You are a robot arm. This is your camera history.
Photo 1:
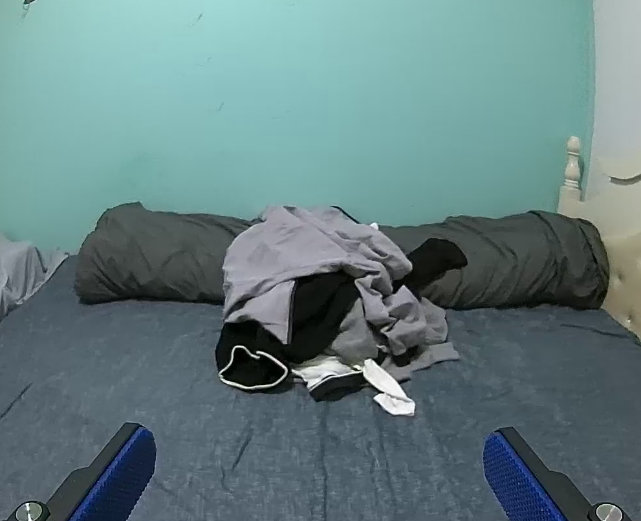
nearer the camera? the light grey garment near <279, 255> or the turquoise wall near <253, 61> Going with the light grey garment.
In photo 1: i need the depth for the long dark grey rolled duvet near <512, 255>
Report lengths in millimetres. Somewhere near 1148 millimeters.
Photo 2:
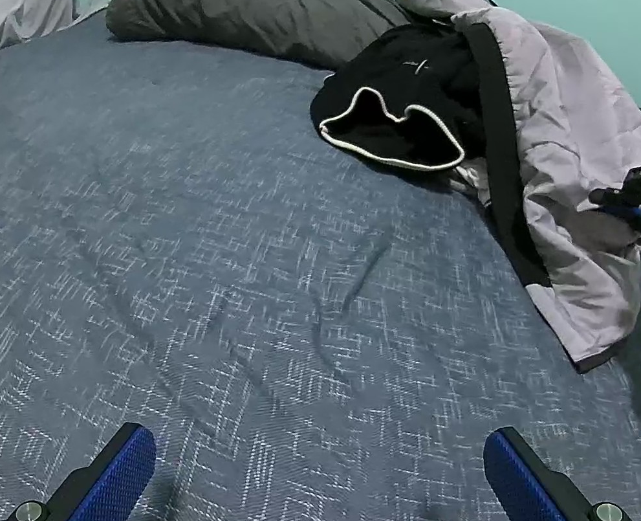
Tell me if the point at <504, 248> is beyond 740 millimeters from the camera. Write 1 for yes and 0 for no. 0
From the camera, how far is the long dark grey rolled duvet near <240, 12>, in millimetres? Close to 640 millimeters.
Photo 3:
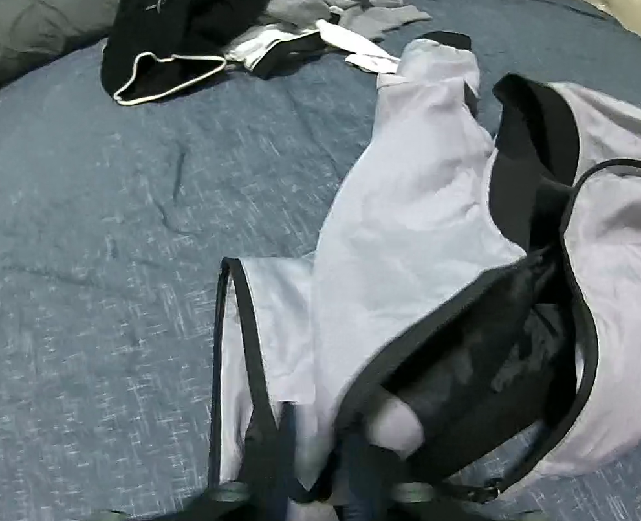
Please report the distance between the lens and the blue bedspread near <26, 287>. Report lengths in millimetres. 304 millimeters, roughly.
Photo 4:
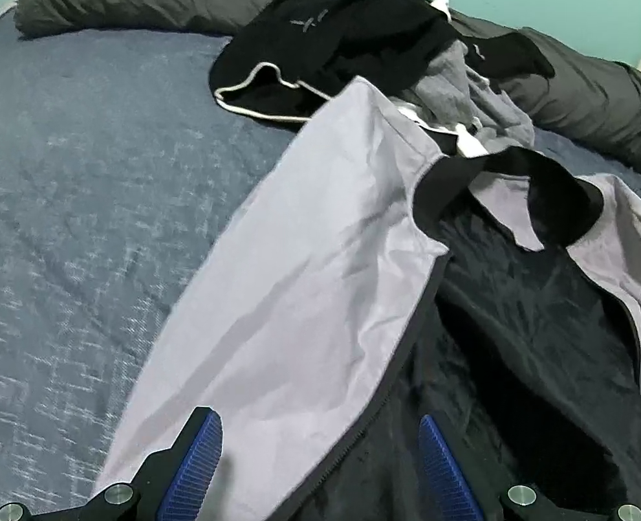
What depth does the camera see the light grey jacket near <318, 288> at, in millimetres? I'd say 191 millimeters.
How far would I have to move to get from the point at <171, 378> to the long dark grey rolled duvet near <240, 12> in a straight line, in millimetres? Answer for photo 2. Best guess: 711 millimeters.
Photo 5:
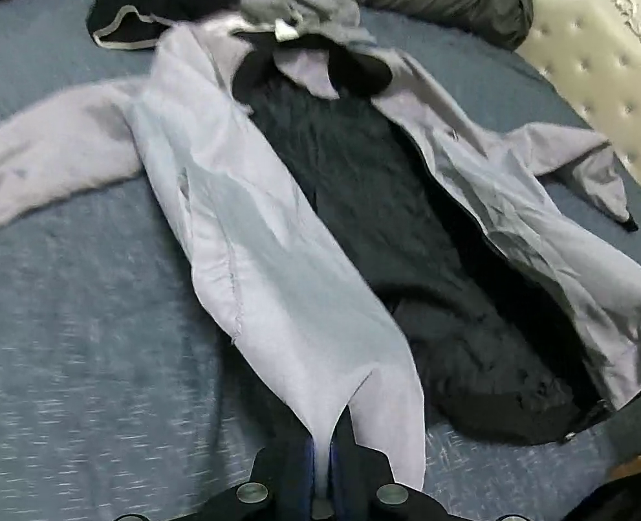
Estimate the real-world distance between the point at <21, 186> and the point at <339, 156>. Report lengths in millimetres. Approximately 359 millimeters.
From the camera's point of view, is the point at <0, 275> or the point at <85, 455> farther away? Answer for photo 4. The point at <0, 275>, by depth.
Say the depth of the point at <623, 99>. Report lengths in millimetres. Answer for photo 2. It's about 386 millimeters away.
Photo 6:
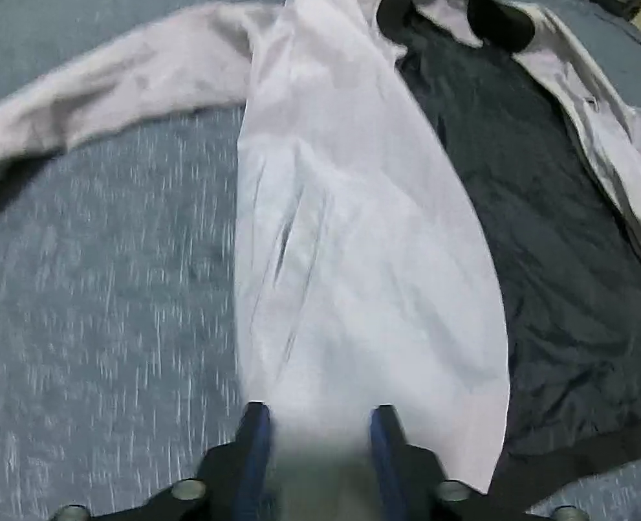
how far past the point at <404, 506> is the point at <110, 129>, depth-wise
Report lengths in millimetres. By about 227 millimeters.
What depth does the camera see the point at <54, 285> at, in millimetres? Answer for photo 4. I'd estimate 209 millimeters.
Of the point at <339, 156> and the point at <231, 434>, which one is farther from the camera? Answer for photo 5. The point at <339, 156> is the farther one.
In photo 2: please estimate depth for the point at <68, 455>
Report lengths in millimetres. Maybe 122 millimeters.
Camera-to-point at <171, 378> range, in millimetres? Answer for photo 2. Its depth is about 165 millimeters.
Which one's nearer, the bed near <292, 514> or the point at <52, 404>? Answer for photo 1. That's the bed near <292, 514>.
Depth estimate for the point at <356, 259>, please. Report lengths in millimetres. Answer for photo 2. About 270 millimeters.
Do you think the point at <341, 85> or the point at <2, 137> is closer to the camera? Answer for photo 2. The closer one is the point at <2, 137>.
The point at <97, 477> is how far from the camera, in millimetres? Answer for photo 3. The camera is 210 millimeters from the point at <97, 477>.
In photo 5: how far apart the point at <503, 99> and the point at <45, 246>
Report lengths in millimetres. Best guess: 930 millimeters.
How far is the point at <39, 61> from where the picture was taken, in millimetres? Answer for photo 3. It's about 612 millimeters away.
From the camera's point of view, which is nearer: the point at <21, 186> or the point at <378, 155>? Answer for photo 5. The point at <21, 186> is closer.
